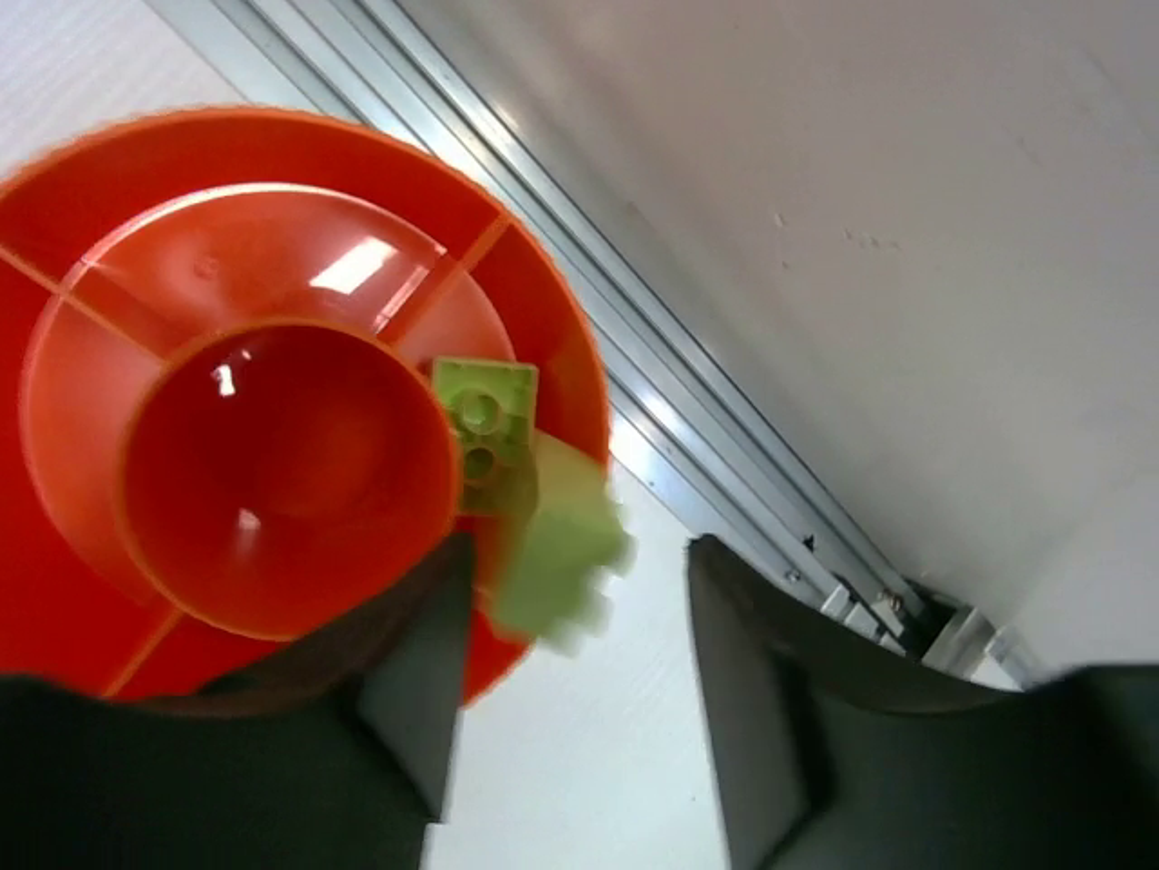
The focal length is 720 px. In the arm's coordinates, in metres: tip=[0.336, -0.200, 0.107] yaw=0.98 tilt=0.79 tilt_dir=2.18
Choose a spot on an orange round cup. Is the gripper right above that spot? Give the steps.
Orange round cup: at (287, 475)
Where the gripper would land: (515, 497)
Offset right in the picture ~ -0.060 m
Offset up in the picture ~ 0.004 m
Picture right, in the arm's axes = (cos(yaw), sin(yaw)) = (cos(0.98), sin(0.98)) = (0.557, 0.830)
Picture up, in the arm's axes = (-sin(yaw), cos(yaw)) = (-0.830, 0.557)
Move = offset right * picture right + offset up * picture up = -0.060 * (0.557, 0.830) + 0.004 * (-0.830, 0.557) = (-0.037, -0.048) m
Target = tip + move = (0.336, -0.200) + (-0.037, -0.048) = (0.299, -0.248) m
Length of the move = sqrt((-0.037)**2 + (-0.048)**2) = 0.061 m
Lined up (within 0.02 m)? 0.061 >= 0.02, so no
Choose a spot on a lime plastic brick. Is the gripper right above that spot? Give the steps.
Lime plastic brick: at (484, 394)
Where the gripper would land: (515, 497)
Offset right in the picture ~ -0.006 m
Offset up in the picture ~ 0.029 m
Picture right, in the arm's axes = (cos(yaw), sin(yaw)) = (cos(0.98), sin(0.98)) = (0.557, 0.830)
Picture up, in the arm's axes = (-sin(yaw), cos(yaw)) = (-0.830, 0.557)
Move = offset right * picture right + offset up * picture up = -0.006 * (0.557, 0.830) + 0.029 * (-0.830, 0.557) = (-0.027, 0.011) m
Target = tip + move = (0.336, -0.200) + (-0.027, 0.011) = (0.309, -0.189) m
Length of the move = sqrt((-0.027)**2 + 0.011**2) = 0.029 m
Lined up (within 0.02 m)? 0.029 >= 0.02, so no
